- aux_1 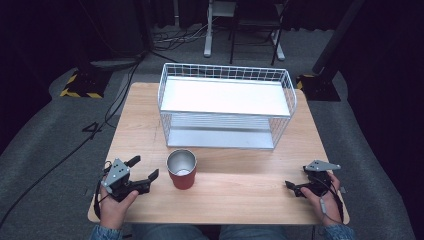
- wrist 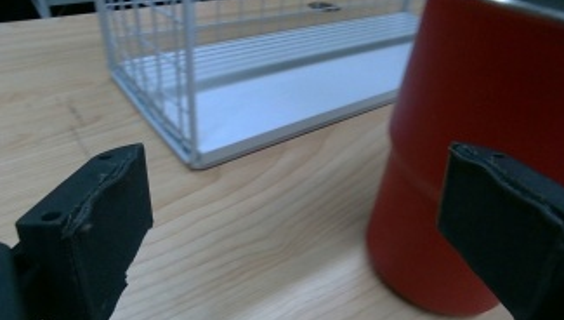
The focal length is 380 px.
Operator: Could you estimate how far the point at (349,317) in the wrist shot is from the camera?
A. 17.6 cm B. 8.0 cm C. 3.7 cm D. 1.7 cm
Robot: A. 17.6 cm
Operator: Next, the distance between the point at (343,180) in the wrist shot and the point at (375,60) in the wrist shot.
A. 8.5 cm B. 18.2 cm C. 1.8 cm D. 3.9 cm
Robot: B. 18.2 cm
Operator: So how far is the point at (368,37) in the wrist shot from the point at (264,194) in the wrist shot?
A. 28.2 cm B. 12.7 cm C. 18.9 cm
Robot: A. 28.2 cm
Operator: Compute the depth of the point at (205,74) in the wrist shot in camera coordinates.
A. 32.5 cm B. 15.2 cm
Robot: A. 32.5 cm
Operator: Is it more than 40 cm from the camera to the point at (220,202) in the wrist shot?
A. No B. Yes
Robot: A. No
